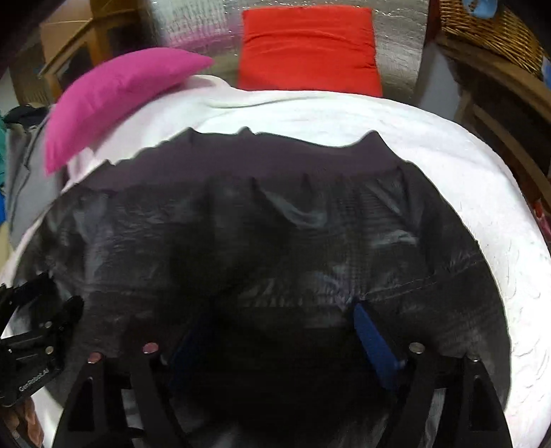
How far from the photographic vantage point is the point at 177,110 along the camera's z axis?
1.161 ft

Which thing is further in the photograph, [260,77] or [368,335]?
[260,77]

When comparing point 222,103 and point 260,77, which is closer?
point 222,103

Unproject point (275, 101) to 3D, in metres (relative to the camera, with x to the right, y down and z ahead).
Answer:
(-0.002, -0.248, 0.394)

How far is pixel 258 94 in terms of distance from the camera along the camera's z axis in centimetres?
41.5

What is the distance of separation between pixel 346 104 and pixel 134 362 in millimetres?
463

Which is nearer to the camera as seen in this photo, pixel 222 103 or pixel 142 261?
pixel 142 261

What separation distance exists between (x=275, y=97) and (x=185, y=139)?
244mm

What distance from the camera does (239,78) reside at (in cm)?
48.0

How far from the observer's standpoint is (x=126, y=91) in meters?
0.283

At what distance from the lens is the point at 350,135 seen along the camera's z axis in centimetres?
29.2

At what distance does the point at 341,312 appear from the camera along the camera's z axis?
0.102 m

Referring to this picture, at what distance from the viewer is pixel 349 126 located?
1.020 ft

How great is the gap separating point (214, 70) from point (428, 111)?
79.1 centimetres

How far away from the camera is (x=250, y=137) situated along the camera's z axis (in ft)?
0.799

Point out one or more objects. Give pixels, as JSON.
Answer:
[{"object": "red cushion", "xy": [309, 47]}]

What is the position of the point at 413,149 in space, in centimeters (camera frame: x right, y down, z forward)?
(20.6, -11.7, 27.2)

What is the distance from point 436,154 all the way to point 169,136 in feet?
1.519
